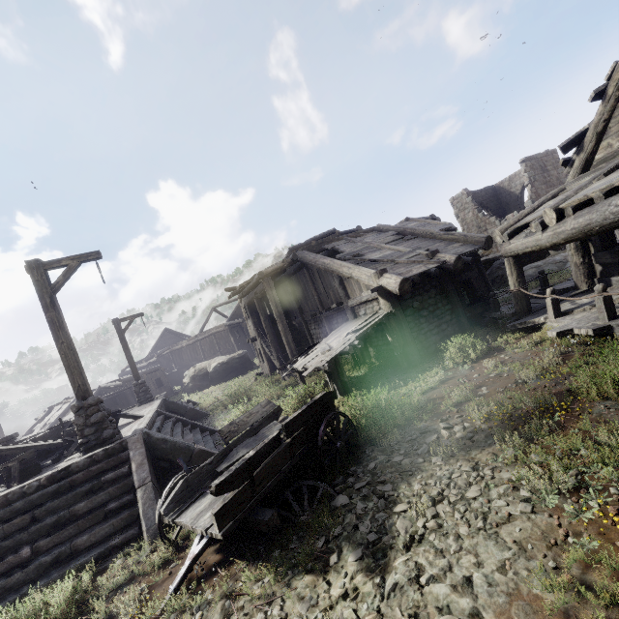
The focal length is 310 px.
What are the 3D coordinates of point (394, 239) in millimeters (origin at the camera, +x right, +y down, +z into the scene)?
(3888, -3221, 14219)

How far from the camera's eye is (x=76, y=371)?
24.2 ft

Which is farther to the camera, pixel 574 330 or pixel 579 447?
pixel 574 330

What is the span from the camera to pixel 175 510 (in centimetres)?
483

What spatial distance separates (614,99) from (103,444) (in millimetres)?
14301

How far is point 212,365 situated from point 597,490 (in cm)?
2644

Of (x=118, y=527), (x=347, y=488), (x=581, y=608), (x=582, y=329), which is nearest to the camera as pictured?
(x=581, y=608)

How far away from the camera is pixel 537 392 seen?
17.1 ft

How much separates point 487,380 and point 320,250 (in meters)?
10.0

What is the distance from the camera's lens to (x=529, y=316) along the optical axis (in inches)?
343

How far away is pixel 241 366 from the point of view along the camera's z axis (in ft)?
89.9

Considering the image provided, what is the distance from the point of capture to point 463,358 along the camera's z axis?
8000mm

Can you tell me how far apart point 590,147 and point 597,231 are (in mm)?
3956

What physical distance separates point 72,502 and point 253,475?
435cm

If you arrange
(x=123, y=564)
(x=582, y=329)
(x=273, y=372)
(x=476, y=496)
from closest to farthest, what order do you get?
1. (x=476, y=496)
2. (x=123, y=564)
3. (x=582, y=329)
4. (x=273, y=372)

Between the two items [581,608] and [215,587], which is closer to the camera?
[581,608]

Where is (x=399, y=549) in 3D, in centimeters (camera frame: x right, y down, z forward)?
(96, 255, 329)

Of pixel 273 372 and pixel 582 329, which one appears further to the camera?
pixel 273 372

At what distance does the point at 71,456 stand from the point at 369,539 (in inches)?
334

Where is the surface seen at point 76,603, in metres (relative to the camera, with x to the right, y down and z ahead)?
(-3.40, 4.29, 4.52)

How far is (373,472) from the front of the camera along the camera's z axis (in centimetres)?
488

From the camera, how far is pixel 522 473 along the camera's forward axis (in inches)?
143

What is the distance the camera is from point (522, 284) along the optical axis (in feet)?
30.1
